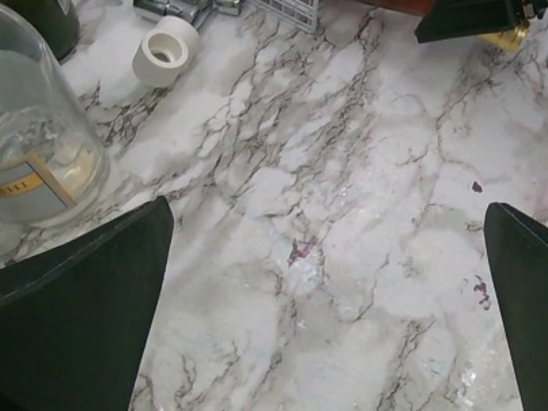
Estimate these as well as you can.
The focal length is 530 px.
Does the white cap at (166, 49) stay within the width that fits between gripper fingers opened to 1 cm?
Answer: Nope
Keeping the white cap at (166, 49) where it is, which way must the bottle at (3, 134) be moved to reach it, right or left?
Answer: right
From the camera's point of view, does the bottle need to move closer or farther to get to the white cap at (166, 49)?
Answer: farther
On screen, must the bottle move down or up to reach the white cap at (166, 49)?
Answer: up
